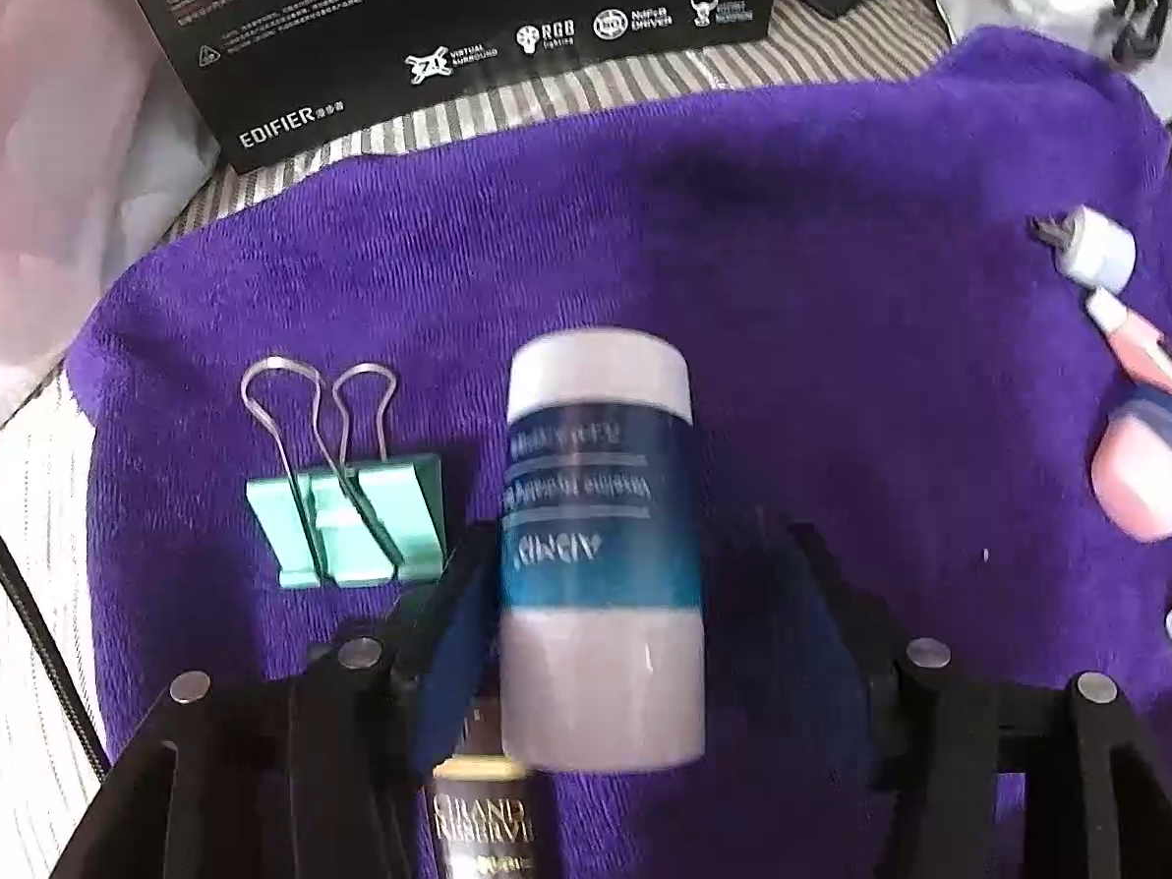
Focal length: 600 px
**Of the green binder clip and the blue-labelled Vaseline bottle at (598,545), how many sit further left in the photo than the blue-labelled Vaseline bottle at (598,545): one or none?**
One.

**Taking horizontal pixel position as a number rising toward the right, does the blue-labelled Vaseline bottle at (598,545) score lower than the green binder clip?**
No.

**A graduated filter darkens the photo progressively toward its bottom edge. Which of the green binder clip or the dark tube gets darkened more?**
The dark tube.

